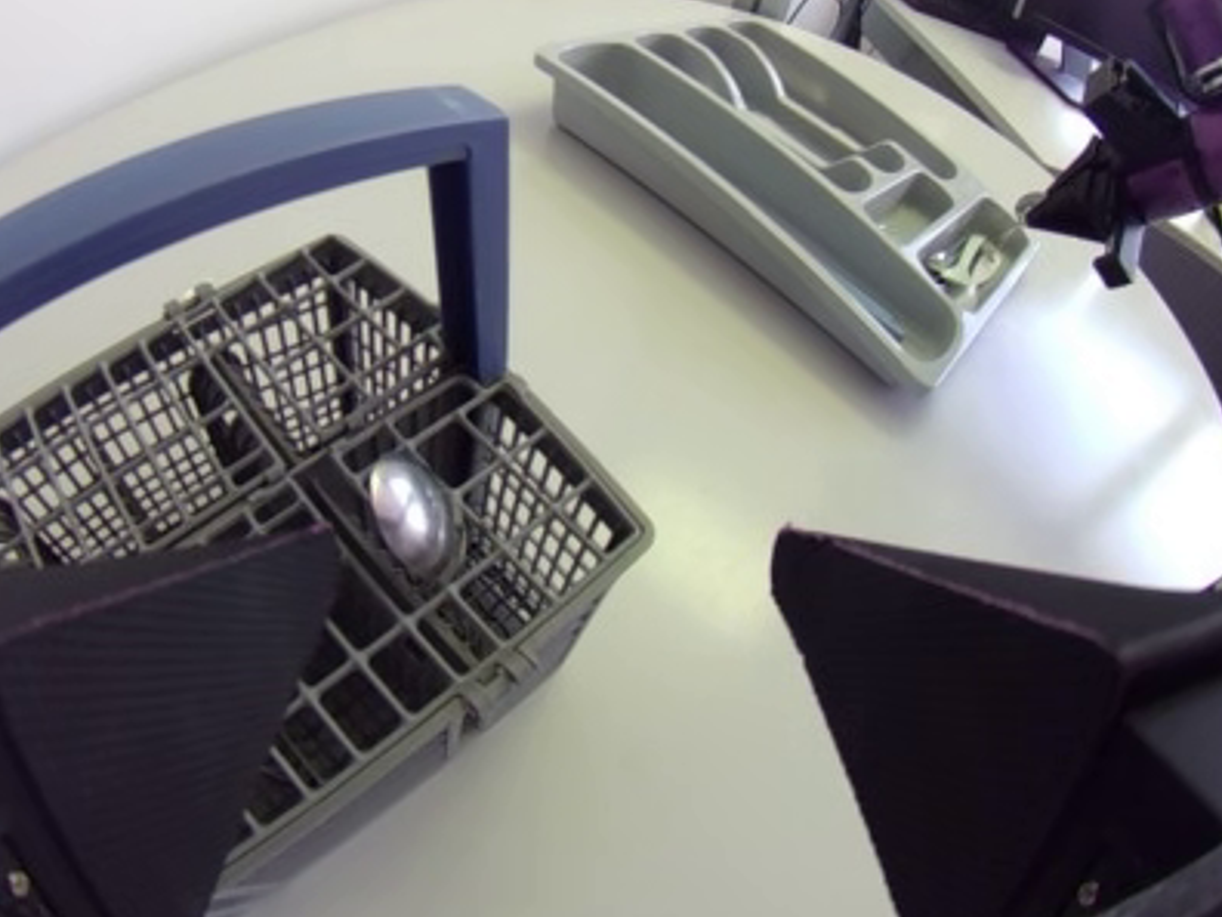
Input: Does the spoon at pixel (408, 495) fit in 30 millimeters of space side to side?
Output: yes
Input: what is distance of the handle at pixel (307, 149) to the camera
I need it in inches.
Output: 4.1 inches or so.
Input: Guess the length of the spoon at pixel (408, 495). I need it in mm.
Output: It comes to about 28 millimeters.
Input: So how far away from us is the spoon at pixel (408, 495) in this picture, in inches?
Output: Roughly 5.7 inches from the viewpoint.
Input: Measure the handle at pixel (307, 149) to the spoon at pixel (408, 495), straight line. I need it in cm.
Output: That's roughly 7.4 centimeters.
